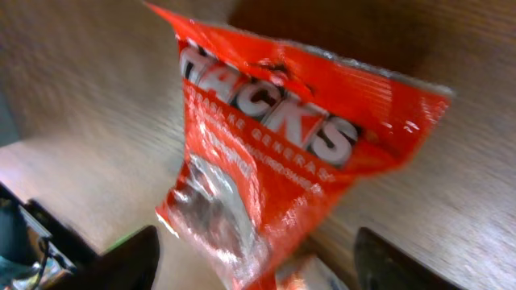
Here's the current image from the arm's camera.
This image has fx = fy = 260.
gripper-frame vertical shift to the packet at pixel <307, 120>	up by 3.8 cm
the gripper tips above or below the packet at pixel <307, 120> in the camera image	below
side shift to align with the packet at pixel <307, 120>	right by 1.9 cm
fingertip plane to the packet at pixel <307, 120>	2.1 cm
